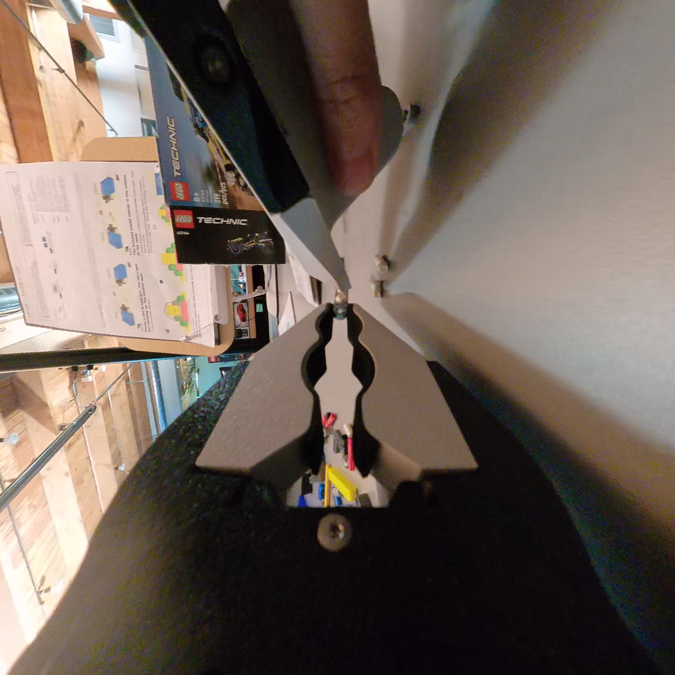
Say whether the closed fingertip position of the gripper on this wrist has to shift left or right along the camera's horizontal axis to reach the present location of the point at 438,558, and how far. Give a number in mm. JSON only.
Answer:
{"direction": "right", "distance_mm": 17}

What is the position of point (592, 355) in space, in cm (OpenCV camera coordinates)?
(5.8, 0.4, 6.4)

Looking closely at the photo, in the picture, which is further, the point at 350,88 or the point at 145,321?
the point at 145,321

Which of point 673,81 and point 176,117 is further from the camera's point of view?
point 176,117

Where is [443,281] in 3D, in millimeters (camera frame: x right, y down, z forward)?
(40, -22, 108)

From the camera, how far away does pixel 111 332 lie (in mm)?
520

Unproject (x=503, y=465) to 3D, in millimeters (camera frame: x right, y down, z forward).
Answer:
(38, 29, 65)

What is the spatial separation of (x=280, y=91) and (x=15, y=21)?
6.545 meters

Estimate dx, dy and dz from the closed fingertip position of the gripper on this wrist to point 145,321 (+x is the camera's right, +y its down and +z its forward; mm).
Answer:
(-341, -14, 351)

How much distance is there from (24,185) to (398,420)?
2.418ft

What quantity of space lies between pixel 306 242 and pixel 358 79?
47 mm

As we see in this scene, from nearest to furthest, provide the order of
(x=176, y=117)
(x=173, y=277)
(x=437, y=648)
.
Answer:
(x=437, y=648)
(x=176, y=117)
(x=173, y=277)

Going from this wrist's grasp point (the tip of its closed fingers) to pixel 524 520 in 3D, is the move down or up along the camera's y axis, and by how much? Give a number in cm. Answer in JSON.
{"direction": "down", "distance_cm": 5.0}

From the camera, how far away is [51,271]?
1.689 ft

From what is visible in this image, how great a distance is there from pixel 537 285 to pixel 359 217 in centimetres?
12.1

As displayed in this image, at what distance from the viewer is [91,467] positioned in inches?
194.15

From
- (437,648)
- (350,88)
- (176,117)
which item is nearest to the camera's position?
(437,648)

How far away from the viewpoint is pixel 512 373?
0.083 m

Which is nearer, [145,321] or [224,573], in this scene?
[224,573]

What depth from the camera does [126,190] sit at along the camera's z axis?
44.6 cm

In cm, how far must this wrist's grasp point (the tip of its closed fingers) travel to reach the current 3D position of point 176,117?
33.0

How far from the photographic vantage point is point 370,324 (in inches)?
4.56

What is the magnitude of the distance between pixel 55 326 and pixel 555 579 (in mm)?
771

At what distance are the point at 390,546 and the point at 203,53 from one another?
0.099m

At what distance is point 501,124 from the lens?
0.080m

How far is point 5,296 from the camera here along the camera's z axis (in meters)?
2.481

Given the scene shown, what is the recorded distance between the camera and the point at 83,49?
4.883 m
